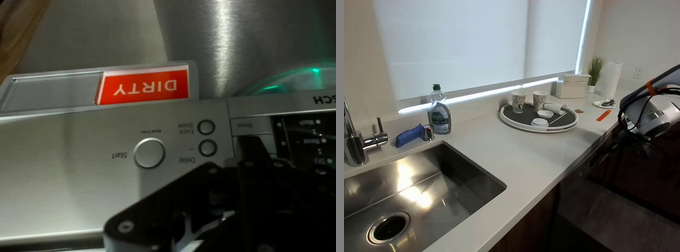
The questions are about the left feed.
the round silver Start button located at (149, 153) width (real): 2.3 centimeters
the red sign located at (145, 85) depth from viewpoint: 22.6 centimeters
